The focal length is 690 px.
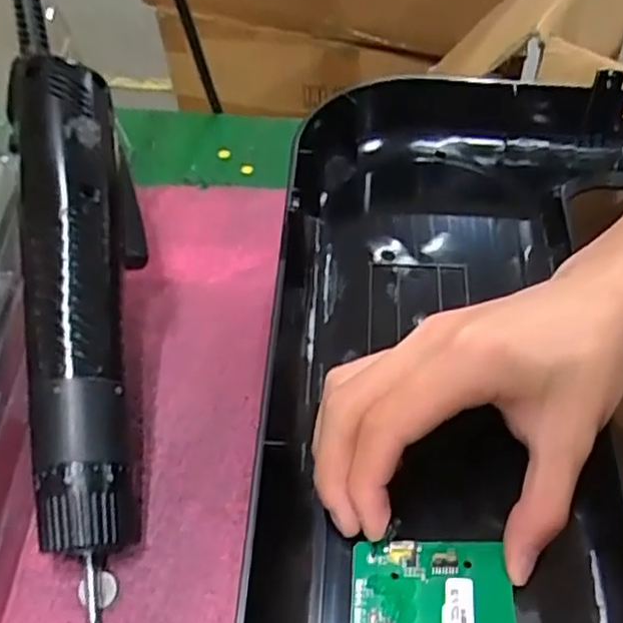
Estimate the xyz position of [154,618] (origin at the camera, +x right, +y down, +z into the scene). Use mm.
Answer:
(-58, 114, 252)

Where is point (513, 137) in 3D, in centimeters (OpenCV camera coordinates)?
(12.0, -10.0, 42.1)

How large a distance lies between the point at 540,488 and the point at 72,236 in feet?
0.66

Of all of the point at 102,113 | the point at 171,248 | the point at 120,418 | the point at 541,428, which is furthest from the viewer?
the point at 171,248

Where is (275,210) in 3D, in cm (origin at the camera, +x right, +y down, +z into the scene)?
(-1.7, -5.2, 40.7)

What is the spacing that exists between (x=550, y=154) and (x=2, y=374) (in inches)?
12.26

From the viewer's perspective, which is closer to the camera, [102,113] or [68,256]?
[68,256]

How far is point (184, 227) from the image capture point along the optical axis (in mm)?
399

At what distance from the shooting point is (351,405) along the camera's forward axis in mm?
251

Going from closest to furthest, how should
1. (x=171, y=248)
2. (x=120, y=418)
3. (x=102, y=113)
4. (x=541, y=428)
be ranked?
(x=541, y=428) → (x=120, y=418) → (x=102, y=113) → (x=171, y=248)

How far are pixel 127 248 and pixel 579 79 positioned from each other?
33.1 cm

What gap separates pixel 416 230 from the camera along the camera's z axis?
38.7 centimetres

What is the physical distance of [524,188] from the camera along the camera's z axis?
40.5 cm

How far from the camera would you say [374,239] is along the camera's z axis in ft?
1.25

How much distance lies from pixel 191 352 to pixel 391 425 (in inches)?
4.96

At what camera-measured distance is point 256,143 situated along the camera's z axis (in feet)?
1.52

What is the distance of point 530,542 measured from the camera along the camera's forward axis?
0.782ft

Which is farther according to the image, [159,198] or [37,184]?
[159,198]

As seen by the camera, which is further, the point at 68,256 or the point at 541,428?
the point at 68,256

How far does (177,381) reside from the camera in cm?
32.7

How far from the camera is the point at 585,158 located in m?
0.41

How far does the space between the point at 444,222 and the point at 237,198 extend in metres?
0.12

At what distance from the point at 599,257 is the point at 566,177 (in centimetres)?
12.4
